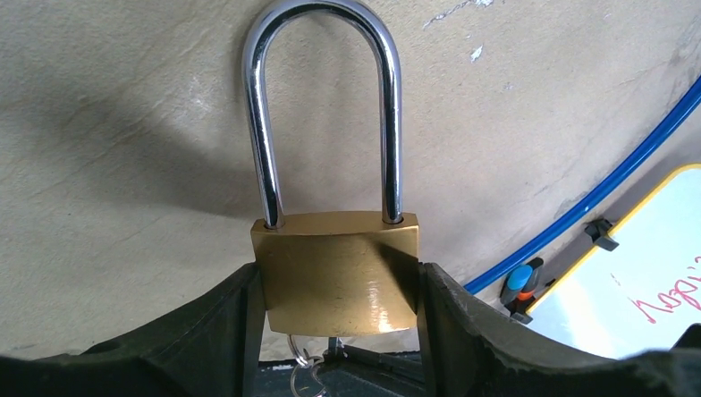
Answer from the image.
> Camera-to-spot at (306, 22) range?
114 mm
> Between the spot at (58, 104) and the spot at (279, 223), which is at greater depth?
The spot at (279, 223)
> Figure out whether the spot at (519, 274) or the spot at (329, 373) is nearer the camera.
The spot at (329, 373)
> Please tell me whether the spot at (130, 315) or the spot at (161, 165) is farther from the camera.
The spot at (130, 315)
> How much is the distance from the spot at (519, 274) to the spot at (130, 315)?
396 mm
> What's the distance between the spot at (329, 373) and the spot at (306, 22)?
130 mm
